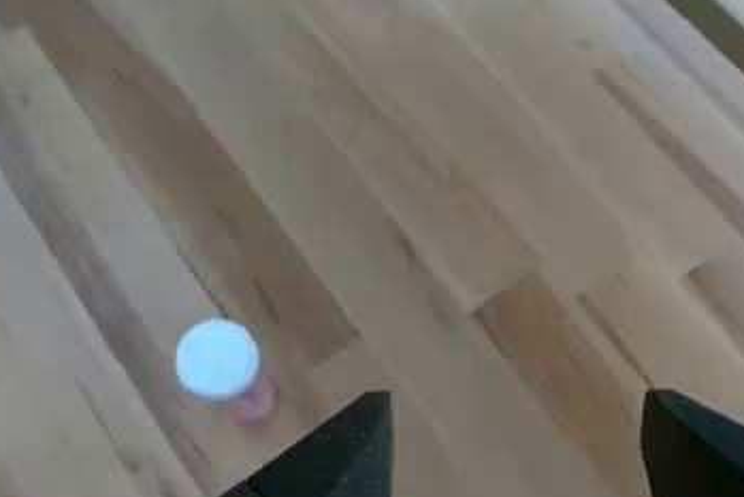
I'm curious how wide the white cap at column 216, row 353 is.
Something like 2.7 cm.
